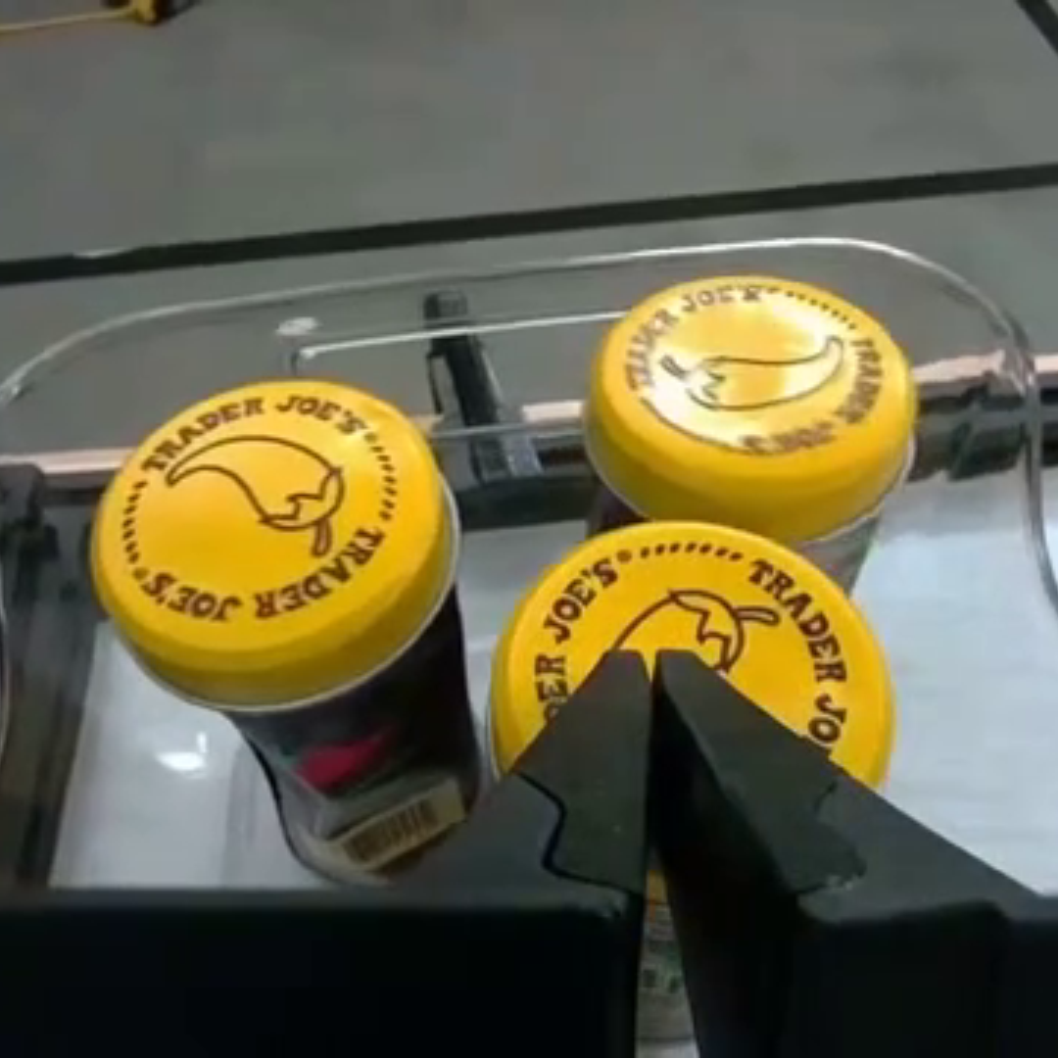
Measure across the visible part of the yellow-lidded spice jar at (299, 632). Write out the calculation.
True size ≈ 3.8 cm
Edges: (210, 706), (453, 506)
Size in the image = √((453 - 210)² + (706 - 506)²) = 315 px
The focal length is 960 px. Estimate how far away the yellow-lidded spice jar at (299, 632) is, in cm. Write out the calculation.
Depth = focal length · true size / size in the image = 960 · 3.8 / 315 = 11.6 cm
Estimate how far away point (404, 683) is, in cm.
12.3
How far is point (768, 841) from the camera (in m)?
0.064
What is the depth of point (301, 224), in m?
1.685
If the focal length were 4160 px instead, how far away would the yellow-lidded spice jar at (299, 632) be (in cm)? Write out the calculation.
Depth = focal length · true size / size in the image = 4160 · 3.8 / 315 = 50.2 cm
